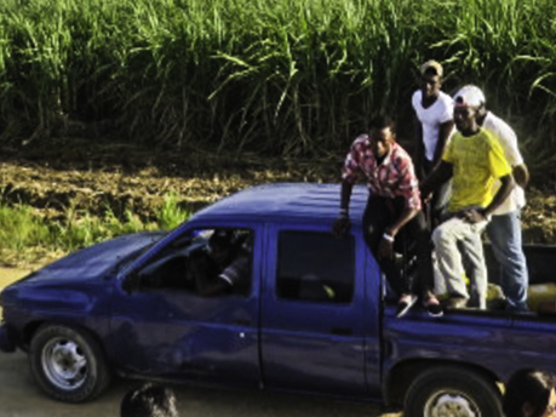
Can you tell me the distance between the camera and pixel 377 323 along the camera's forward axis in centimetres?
667

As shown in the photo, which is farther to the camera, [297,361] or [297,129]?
[297,129]

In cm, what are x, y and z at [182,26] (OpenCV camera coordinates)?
(-134, -256, 1471)

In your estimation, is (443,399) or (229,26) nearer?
(443,399)

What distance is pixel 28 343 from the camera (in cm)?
782

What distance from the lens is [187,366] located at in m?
7.30

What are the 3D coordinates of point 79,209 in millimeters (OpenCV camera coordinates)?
(-2314, 1, 12498)

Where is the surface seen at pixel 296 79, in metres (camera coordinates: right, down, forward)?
(0.24, -1.70, 13.67)

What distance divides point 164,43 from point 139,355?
805 cm

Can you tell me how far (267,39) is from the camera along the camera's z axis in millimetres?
13834

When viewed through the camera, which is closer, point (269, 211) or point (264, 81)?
point (269, 211)

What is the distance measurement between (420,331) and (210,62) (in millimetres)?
8554

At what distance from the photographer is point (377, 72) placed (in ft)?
43.9

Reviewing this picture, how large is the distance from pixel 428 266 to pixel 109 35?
9675 mm

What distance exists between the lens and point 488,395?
642cm

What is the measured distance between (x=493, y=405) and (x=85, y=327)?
290 cm

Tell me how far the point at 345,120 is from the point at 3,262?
16.2 ft

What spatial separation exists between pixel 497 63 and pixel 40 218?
583 cm

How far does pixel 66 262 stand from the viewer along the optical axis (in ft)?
26.8

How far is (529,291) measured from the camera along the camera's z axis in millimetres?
7194

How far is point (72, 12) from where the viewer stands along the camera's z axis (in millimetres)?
16336
